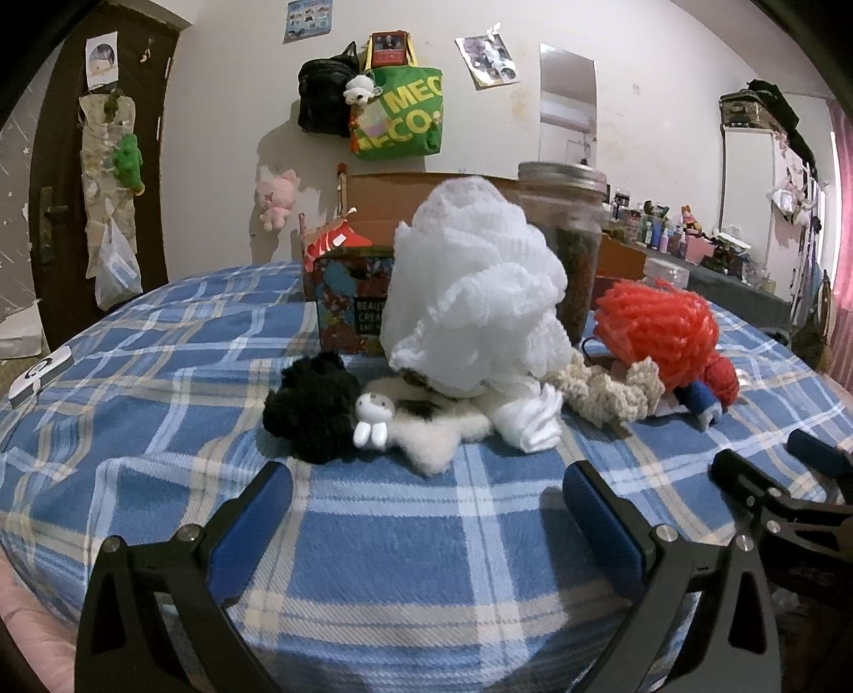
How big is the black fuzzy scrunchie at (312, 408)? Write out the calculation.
True size ~ 4.1 cm
Edge pixels: (306, 462), (315, 355)
Size in pixels = sqrt((315 - 306)**2 + (462 - 355)**2) = 107 px
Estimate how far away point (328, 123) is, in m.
0.895
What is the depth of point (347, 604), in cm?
7.1
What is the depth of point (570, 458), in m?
0.128
